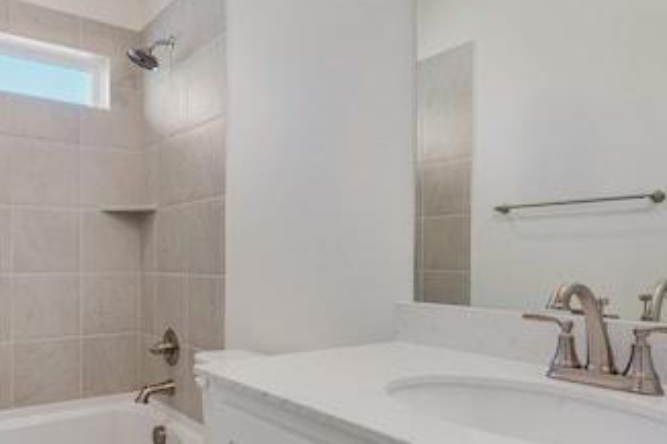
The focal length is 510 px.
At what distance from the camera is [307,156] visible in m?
1.57

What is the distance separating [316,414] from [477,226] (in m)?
0.69

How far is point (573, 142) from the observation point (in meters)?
1.15

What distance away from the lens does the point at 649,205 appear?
1034mm

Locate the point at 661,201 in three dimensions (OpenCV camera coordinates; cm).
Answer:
(54, -3, 102)

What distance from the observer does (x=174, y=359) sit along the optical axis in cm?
204

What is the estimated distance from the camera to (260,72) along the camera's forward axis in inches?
68.6

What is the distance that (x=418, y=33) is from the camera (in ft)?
4.44

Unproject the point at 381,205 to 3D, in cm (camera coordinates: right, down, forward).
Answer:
(11, -4, 139)

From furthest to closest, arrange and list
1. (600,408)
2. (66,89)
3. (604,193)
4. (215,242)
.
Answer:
(66,89)
(215,242)
(604,193)
(600,408)

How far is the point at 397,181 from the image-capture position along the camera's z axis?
1366mm

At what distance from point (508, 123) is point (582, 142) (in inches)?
6.4

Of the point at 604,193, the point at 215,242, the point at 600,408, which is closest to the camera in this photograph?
the point at 600,408

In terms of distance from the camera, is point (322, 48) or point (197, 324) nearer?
point (322, 48)

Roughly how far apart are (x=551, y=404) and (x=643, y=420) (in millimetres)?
129

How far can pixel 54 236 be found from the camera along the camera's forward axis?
6.73ft

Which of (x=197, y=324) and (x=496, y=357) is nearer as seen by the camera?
(x=496, y=357)

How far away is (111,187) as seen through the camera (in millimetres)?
2259

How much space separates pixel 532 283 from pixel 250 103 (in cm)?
107

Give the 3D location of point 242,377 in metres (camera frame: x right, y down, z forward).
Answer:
(-0.16, 0.27, 0.85)

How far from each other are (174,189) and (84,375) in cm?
95

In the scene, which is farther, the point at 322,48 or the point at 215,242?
the point at 215,242

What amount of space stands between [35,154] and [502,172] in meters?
1.83
